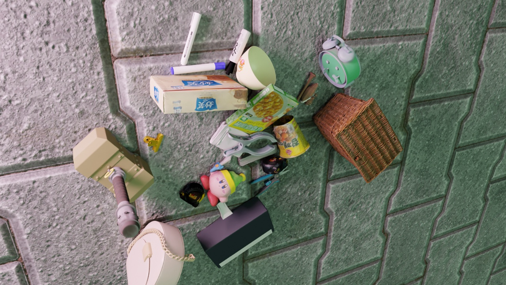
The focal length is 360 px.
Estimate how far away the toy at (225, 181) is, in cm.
109.8
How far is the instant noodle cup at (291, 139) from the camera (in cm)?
111.3
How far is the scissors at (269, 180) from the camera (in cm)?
119.2
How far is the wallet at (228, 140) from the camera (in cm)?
106.6
